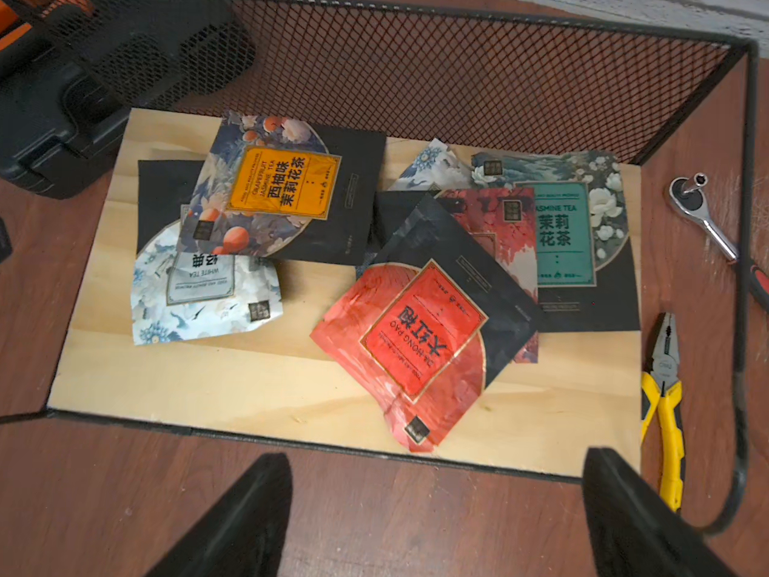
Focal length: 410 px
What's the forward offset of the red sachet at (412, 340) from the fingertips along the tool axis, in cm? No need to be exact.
10 cm
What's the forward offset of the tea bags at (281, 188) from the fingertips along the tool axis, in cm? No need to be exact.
14 cm
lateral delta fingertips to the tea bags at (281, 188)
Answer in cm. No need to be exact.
Left 9 cm
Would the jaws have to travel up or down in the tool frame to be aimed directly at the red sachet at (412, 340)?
Down
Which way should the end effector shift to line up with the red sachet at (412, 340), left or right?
Left
